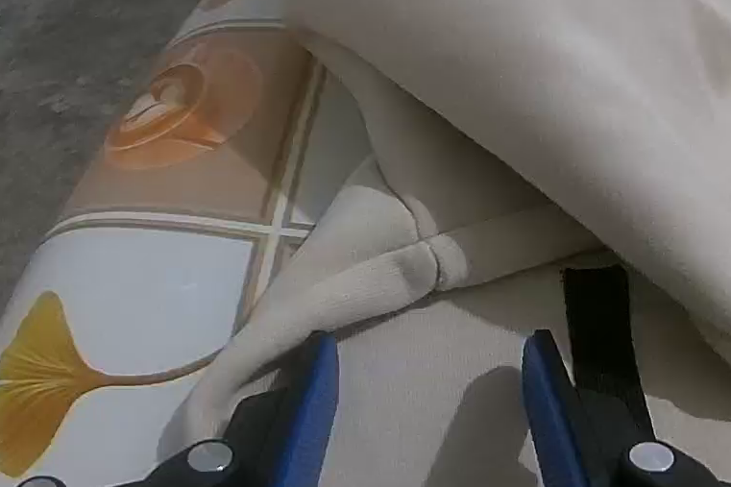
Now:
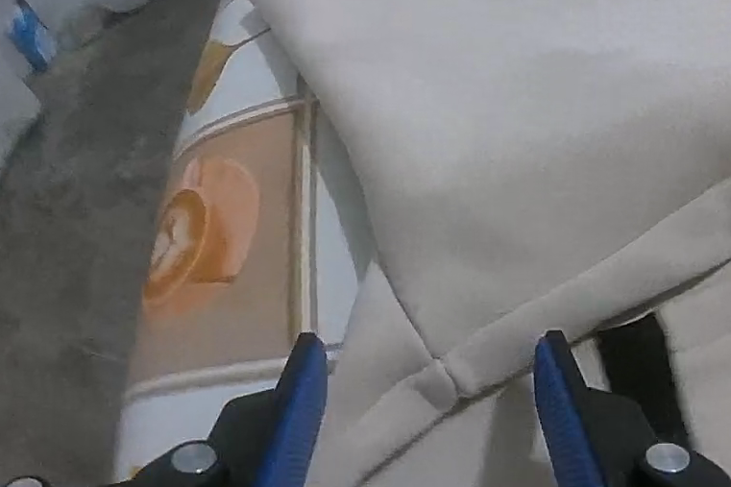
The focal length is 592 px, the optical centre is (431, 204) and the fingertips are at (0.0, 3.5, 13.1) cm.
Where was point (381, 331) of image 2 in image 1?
[370, 208]
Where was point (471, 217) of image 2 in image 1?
[472, 140]
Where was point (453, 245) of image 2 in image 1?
[456, 152]
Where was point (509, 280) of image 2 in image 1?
[501, 192]
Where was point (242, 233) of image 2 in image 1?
[237, 111]
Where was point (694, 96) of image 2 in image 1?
[652, 132]
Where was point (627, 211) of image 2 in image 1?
[596, 190]
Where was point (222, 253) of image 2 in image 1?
[212, 121]
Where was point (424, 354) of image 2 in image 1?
[411, 233]
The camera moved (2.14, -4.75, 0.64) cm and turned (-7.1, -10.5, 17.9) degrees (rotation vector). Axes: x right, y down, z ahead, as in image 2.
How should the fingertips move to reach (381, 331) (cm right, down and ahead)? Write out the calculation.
Same point in image 1: (370, 208)
Lens distortion: small
Corrected for the turn = (370, 208) rotated by (7.1, 10.5, -17.9) degrees = (470, 137)
Shift in y = 137 - 331 = -194 px
Pixels from centre = 137 - 204 = -67 px
Depth = (focal length × move down - pixels from centre × move ahead) / shift = (592 × (-4.75) - (-67) × 0.64) / (-194) = (-2812 - (-42.88)) / (-194) = -2769.12 / (-194) = 14.3 cm
Right of the camera = (x - centre x) × depth / focal length = (381 - 431) × 14.3 / 592 = -1.2 cm
Down from the camera = (y - centre y) × depth / focal length = (331 - 204) × 14.3 / 592 = 3.1 cm
Offset = (right, down, depth) - fingertips = (-1.2, 3.1, 14.3) - (0.0, 3.5, 13.1) = (-1.2, -0.4, 1.2) cm
Between the fingers? maybe
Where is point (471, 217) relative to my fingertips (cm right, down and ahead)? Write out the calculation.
Same point in image 1: (472, 140)
Lens distortion: small
Corrected for the turn = (472, 140) rotated by (7.1, 10.5, -17.9) degrees = (549, 35)
Shift in y = 35 - 217 = -182 px
Pixels from centre = 35 - 204 = -169 px
Depth = (focal length × move down - pixels from centre × move ahead) / shift = (592 × (-4.75) - (-169) × 0.64) / (-182) = (-2812 - (-108.16)) / (-182) = -2703.84 / (-182) = 14.9 cm
Right of the camera = (x - centre x) × depth / focal length = (471 - 431) × 14.9 / 592 = 1.0 cm
Down from the camera = (y - centre y) × depth / focal length = (217 - 204) × 14.9 / 592 = 0.3 cm
Offset = (right, down, depth) - fingertips = (1.0, 0.3, 14.9) - (0.0, 3.5, 13.1) = (1.0, -3.2, 1.8) cm
Between the fingers? no
